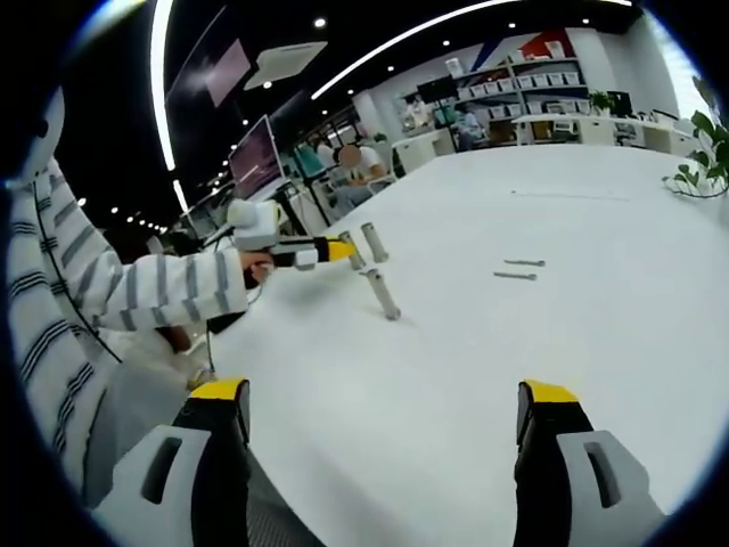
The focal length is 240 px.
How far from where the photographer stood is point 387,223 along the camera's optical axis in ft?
1.707

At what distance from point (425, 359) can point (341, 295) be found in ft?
0.603

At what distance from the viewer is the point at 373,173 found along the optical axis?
218.8 cm

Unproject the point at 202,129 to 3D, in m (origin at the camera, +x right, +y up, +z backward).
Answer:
(-2.962, 2.543, -2.713)

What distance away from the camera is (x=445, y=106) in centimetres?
306.0

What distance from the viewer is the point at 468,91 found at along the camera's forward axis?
3.662 metres

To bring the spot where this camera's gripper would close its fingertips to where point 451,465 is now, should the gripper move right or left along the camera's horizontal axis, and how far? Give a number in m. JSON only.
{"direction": "right", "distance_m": 0.047}

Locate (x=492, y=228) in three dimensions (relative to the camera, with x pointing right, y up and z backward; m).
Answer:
(0.181, 0.077, -0.339)

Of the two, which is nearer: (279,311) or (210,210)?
(279,311)

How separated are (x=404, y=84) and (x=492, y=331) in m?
6.058

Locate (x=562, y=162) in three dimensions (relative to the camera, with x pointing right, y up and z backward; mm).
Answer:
(522, 325, -467)

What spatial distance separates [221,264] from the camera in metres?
0.289

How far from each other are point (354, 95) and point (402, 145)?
3.298 meters

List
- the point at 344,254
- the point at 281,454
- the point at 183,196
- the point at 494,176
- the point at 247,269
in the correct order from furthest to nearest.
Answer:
the point at 183,196 → the point at 494,176 → the point at 344,254 → the point at 247,269 → the point at 281,454

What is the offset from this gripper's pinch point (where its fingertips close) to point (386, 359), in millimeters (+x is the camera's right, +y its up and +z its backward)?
(6, -17, -100)

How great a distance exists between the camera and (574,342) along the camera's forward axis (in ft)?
0.478

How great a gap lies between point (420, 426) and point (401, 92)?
6.155 metres

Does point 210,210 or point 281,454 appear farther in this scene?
point 210,210

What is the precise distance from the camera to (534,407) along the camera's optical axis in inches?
2.83

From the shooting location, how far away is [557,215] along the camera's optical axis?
293mm

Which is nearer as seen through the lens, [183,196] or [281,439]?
[281,439]

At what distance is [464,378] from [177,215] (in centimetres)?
583.6

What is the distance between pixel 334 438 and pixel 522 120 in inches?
129.43

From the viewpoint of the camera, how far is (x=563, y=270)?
210 millimetres

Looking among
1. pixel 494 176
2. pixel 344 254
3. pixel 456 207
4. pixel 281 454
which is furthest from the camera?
pixel 494 176

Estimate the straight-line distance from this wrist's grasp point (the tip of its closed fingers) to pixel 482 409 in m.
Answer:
0.084

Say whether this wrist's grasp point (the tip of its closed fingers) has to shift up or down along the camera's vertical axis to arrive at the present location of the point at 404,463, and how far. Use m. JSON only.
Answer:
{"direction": "down", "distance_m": 0.070}
